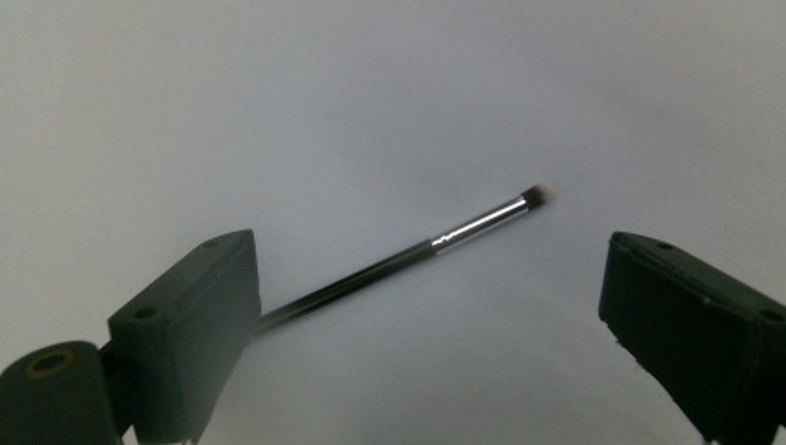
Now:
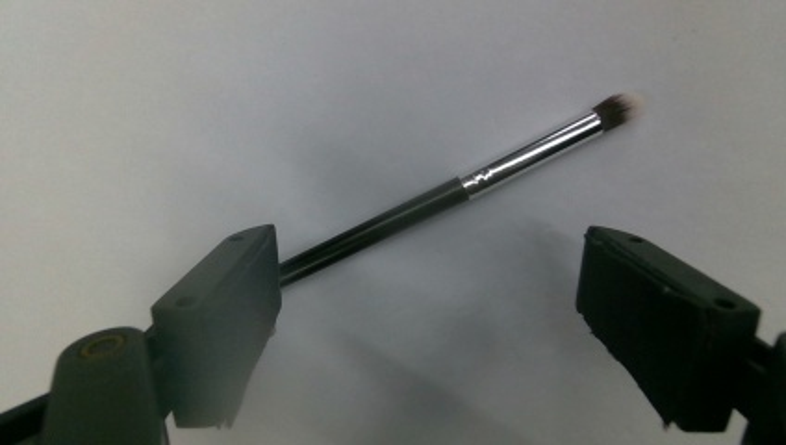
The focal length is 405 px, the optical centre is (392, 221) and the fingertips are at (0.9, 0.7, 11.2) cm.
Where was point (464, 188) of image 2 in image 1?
[432, 246]
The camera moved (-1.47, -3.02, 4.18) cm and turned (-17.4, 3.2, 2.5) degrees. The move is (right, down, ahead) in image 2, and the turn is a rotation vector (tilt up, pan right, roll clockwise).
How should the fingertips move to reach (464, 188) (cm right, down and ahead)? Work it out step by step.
Same point in image 1: (432, 246)
Lens distortion: small
With the camera's turn undone = (432, 246) rotated by (17.4, -3.2, -2.5) degrees = (408, 120)
Parallax in y = 120 - 188 = -68 px
Pixels from centre = 120 - 221 = -101 px
Depth = (focal length * move down - pixels from centre * move ahead) / parallax = (405 * (-3.02) - (-101) * 4.18) / (-68) = (-1223.1 - (-422.18)) / (-68) = -800.92 / (-68) = 11.8 cm
Right of the camera = (x - centre x) * depth / focal length = (464 - 392) * 11.8 / 405 = 2.1 cm
Down from the camera = (y - centre y) * depth / focal length = (188 - 221) * 11.8 / 405 = -1.0 cm
Offset = (right, down, depth) - fingertips = (2.1, -1.0, 11.8) - (0.9, 0.7, 11.2) = (1.2, -1.7, 0.6) cm
Between the fingers? maybe
